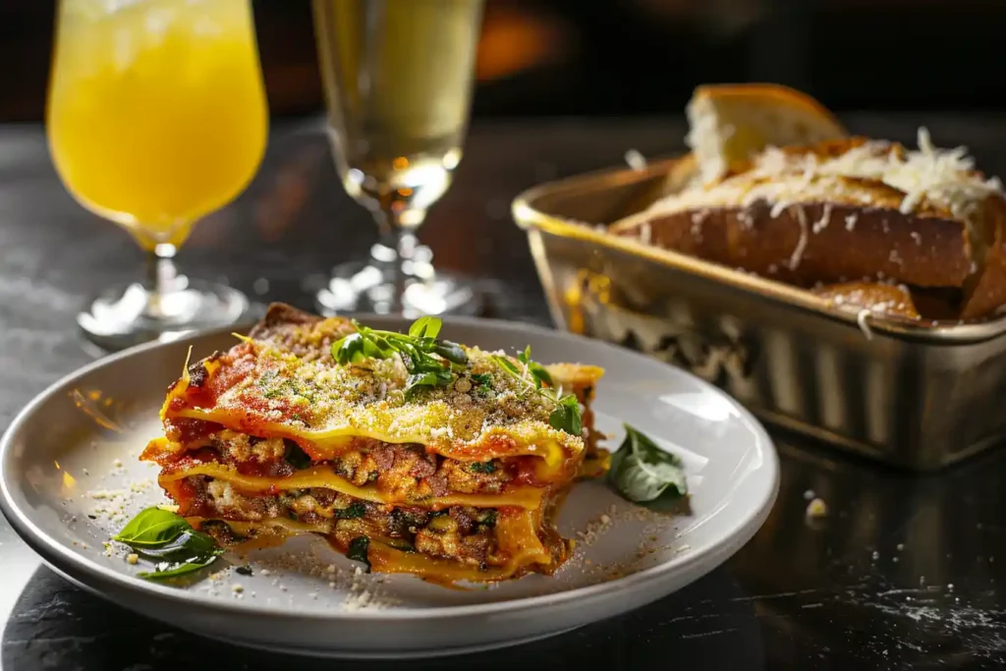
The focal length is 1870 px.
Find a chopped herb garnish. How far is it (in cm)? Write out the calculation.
Location: (411, 350)
Edges: (334, 343), (467, 362)
Apparent size = √((467 − 334)² + (362 − 343)²) = 134 px
Physical size ≈ 4.1 cm
Distance = focal length × physical size ÷ apparent size = 1870 × 4.1 ÷ 134 = 57.2 cm
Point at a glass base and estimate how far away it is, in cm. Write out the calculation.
Location: (159, 311)
Edges: (79, 324), (248, 300)
Apparent size = √((248 − 79)² + (324 − 300)²) = 171 px
Physical size ≈ 7.2 cm
Distance = focal length × physical size ÷ apparent size = 1870 × 7.2 ÷ 171 = 78.7 cm
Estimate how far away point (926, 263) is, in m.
0.653
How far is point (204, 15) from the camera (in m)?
0.757
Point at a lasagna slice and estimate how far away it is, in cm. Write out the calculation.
Location: (379, 450)
Edges: (162, 418), (596, 474)
Apparent size = √((596 − 162)² + (474 − 418)²) = 438 px
Physical size ≈ 12.9 cm
Distance = focal length × physical size ÷ apparent size = 1870 × 12.9 ÷ 438 = 55.1 cm
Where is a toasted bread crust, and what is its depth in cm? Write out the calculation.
Location: (817, 244)
Edges: (615, 228), (968, 252)
Apparent size = √((968 − 615)² + (252 − 228)²) = 354 px
Physical size ≈ 12.8 cm
Distance = focal length × physical size ÷ apparent size = 1870 × 12.8 ÷ 354 = 67.6 cm
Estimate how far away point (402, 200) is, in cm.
81.5
